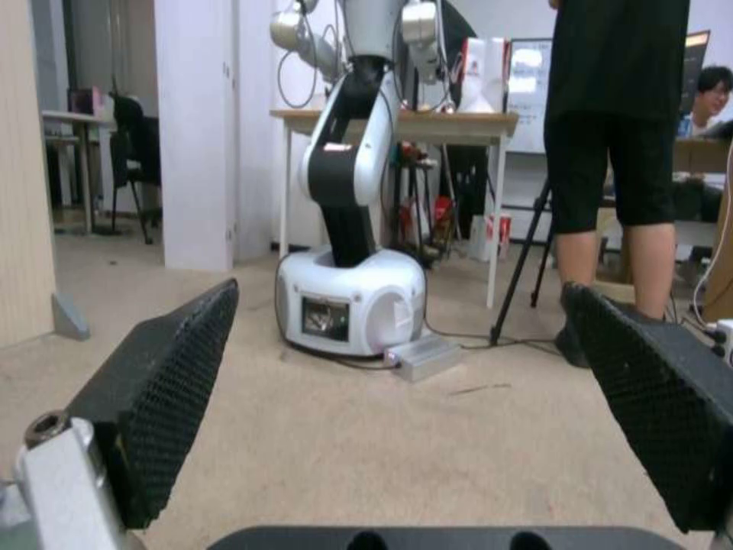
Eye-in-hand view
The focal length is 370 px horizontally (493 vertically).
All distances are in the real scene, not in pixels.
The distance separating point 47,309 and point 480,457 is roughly 1.45 meters.
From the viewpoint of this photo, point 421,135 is 1.97 meters away.
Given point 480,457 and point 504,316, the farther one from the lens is point 504,316.
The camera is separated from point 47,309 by 1.28 meters.
